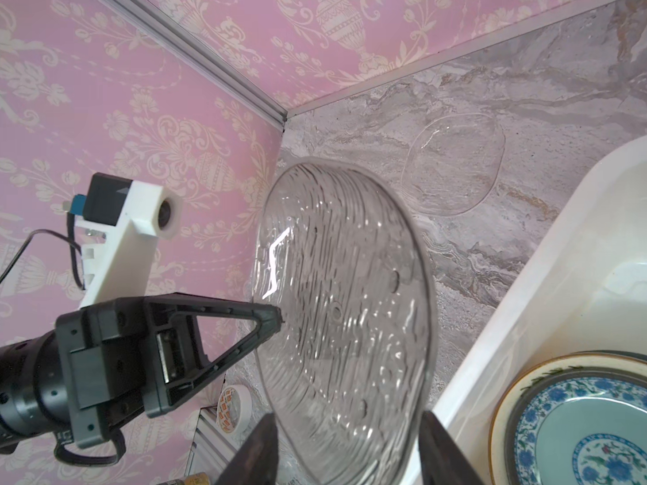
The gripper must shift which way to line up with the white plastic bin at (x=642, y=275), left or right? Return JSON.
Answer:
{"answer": "right"}
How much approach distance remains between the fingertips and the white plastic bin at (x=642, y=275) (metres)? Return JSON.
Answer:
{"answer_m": 0.189}
